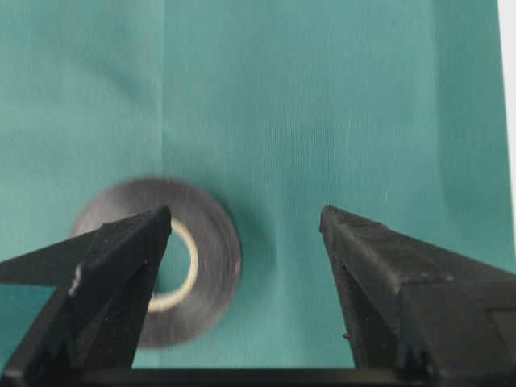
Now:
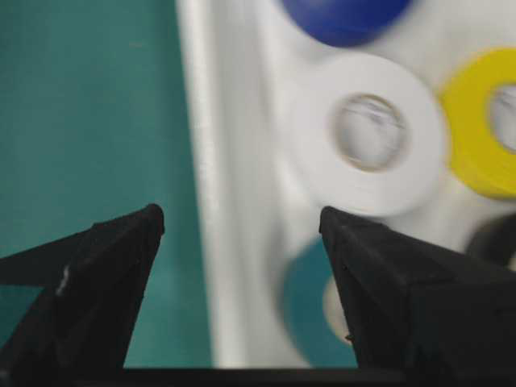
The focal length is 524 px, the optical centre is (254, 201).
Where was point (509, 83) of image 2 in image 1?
out of view
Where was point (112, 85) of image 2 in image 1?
out of view
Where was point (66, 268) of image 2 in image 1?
on the gripper
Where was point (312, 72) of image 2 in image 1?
out of view
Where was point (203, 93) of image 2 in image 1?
out of view
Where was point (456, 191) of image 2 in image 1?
out of view
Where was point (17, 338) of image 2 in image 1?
on the gripper
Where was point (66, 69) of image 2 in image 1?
out of view
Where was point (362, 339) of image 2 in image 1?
on the gripper
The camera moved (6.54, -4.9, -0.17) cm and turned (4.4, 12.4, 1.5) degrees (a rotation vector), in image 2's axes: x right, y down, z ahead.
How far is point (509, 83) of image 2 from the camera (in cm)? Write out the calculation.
In image 1: out of view, so can't triangulate
Estimated depth ≈ 26.0 cm
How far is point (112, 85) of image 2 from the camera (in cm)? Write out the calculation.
In image 1: out of view, so can't triangulate
Estimated depth ≈ 24.6 cm
